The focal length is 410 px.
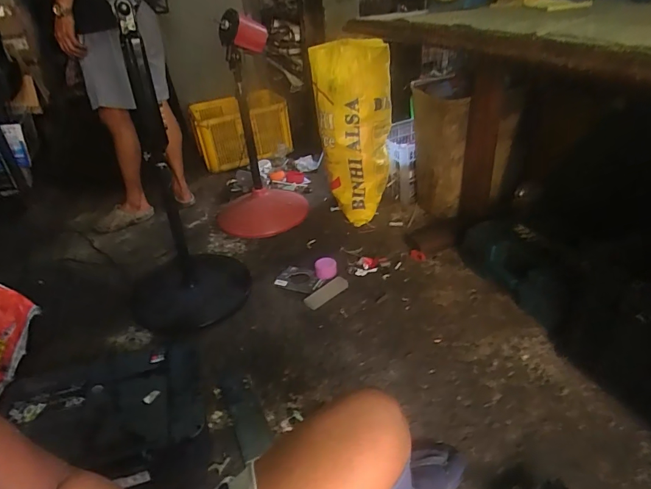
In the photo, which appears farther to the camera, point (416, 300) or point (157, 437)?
point (416, 300)

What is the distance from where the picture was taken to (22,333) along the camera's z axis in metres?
1.09

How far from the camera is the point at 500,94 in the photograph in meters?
1.24

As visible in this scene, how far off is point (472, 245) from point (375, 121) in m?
0.57

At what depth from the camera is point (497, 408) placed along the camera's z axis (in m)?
0.95

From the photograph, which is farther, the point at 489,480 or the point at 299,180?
the point at 299,180

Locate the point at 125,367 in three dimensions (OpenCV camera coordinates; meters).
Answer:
(-0.467, 0.286, 0.955)

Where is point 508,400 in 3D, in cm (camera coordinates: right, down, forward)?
(43.2, 36.8, 96.8)

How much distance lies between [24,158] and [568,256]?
257.1cm

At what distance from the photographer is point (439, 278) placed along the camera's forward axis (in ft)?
4.36

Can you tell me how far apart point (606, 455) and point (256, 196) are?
143.3 centimetres

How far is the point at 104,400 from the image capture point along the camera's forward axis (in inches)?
34.30

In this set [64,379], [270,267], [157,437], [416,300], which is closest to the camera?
[157,437]

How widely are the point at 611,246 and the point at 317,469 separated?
0.98m

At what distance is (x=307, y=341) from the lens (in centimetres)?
117.1

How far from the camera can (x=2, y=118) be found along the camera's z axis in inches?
84.16

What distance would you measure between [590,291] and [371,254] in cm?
67.6

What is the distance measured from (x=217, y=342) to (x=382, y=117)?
972 millimetres

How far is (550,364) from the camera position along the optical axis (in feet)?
3.38

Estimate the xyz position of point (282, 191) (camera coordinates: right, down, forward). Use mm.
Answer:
(-196, -241, 1856)

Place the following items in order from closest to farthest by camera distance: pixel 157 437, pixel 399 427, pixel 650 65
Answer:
pixel 399 427, pixel 650 65, pixel 157 437

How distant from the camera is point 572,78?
4.182 ft

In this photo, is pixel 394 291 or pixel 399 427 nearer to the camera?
pixel 399 427
